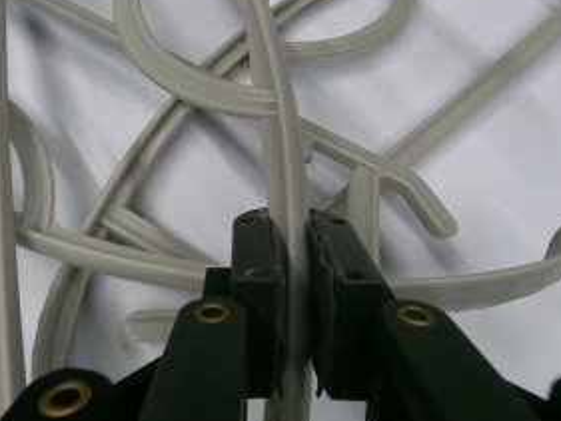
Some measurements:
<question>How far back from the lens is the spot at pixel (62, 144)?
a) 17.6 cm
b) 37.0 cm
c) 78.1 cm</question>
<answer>a) 17.6 cm</answer>
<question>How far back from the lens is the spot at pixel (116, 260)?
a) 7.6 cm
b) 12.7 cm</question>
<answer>b) 12.7 cm</answer>
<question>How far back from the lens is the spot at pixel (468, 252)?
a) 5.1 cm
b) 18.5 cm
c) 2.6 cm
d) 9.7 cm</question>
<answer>b) 18.5 cm</answer>
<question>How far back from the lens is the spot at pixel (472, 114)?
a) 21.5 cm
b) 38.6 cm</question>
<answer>a) 21.5 cm</answer>
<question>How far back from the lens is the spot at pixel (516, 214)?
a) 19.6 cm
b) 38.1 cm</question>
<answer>a) 19.6 cm</answer>
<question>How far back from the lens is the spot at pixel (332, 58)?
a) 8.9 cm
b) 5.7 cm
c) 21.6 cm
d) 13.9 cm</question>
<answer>c) 21.6 cm</answer>
